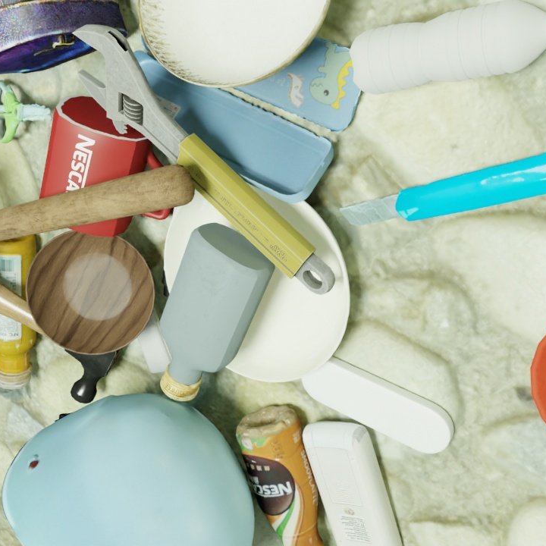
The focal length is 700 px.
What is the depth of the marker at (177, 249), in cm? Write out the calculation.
Opposite edges: (201, 195), (166, 295)
Actual size across the view ~ 9.7 cm
Size in pixels = sqrt((201 - 166)**2 + (295 - 195)**2) = 106 px
Distance = focal length * actual size / size in pixels = 700 * 9.7 / 106 = 64.1 cm
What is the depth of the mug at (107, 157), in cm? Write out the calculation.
Opposite edges: (131, 127), (77, 231)
Actual size across the view ~ 10.5 cm
Size in pixels = sqrt((131 - 77)**2 + (231 - 127)**2) = 117 px
Distance = focal length * actual size / size in pixels = 700 * 10.5 / 117 = 62.8 cm
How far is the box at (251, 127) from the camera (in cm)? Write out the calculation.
Opposite edges: (155, 93), (360, 93)
Actual size across the view ~ 16.4 cm
Size in pixels = 360 - 155 = 205 px
Distance = focal length * actual size / size in pixels = 700 * 16.4 / 205 = 56.0 cm
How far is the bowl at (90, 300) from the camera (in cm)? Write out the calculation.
Opposite edges: (27, 293), (154, 293)
Actual size across the view ~ 12.0 cm
Size in pixels = 154 - 27 = 127 px
Distance = focal length * actual size / size in pixels = 700 * 12.0 / 127 = 66.1 cm
